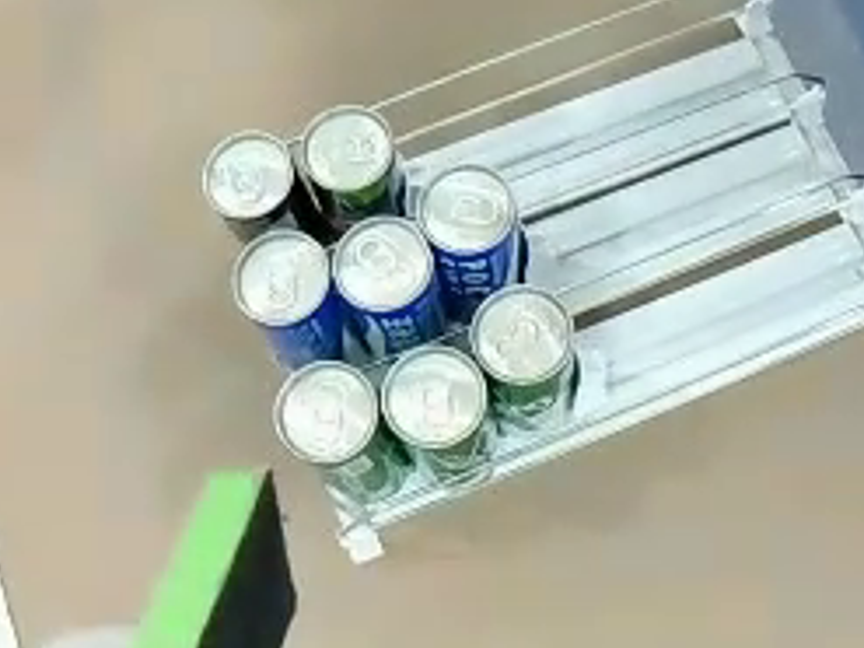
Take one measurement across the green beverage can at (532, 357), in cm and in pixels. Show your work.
Real size ≈ 4.8 cm
Edges: (477, 357), (575, 357)
Size in the image = 575 - 477 = 98 px
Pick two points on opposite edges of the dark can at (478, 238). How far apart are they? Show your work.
Real size ≈ 4.5 cm
Edges: (435, 252), (519, 227)
Size in the image = √((519 - 435)² + (252 - 227)²) = 88 px
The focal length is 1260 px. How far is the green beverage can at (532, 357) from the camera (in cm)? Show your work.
Depth = focal length × real size / size in the image = 1260 × 4.8 / 98 = 61.7 cm
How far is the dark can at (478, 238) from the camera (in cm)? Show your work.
Depth = focal length × real size / size in the image = 1260 × 4.5 / 88 = 64.4 cm
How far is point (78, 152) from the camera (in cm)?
81.3
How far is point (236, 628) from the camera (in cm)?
12.1
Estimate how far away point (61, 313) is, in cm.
76.6
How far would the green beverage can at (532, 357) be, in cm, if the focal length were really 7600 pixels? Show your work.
Depth = focal length × real size / size in the image = 7600 × 4.8 / 98 = 372.2 cm
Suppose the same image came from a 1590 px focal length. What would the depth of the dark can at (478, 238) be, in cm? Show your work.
Depth = focal length × real size / size in the image = 1590 × 4.5 / 88 = 81.3 cm
